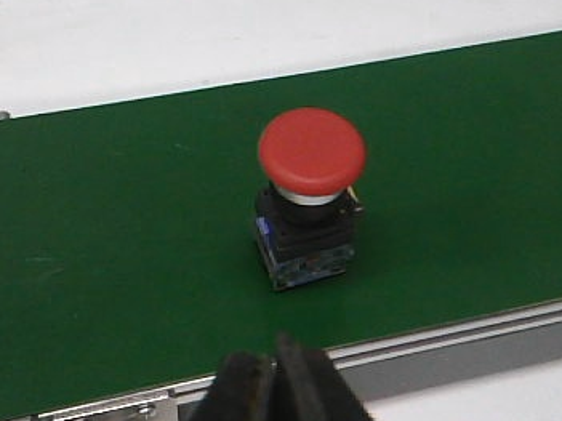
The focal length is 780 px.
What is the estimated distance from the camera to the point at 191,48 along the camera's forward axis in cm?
49.8

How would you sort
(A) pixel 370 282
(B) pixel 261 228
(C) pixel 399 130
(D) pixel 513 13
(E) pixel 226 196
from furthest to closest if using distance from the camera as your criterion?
(D) pixel 513 13 > (C) pixel 399 130 > (E) pixel 226 196 > (A) pixel 370 282 > (B) pixel 261 228

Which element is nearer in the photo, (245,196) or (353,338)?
(353,338)

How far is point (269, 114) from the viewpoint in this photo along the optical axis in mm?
382

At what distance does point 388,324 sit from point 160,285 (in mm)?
95

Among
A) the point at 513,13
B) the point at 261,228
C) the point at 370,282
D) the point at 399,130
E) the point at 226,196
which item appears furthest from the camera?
the point at 513,13

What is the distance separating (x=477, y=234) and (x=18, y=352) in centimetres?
20.0

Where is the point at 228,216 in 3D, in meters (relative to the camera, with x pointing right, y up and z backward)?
(-0.023, -0.003, -0.347)

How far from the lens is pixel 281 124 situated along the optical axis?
0.874ft

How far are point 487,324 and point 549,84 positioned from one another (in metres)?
0.141

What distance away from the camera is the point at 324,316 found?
322 mm

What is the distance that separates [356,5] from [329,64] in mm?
57

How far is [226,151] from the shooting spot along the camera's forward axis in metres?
0.368

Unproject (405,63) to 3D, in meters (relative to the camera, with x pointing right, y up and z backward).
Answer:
(0.064, 0.075, -0.405)

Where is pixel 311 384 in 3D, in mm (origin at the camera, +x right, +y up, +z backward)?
(4, -23, -104)

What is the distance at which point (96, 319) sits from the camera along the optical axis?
0.317 metres

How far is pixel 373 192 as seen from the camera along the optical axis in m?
0.358

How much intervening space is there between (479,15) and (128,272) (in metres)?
0.319

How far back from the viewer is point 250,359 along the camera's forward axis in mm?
115

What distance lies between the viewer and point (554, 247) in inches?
13.61

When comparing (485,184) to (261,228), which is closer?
(261,228)

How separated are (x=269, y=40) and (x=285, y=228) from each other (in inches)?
9.58

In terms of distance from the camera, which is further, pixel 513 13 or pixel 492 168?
pixel 513 13
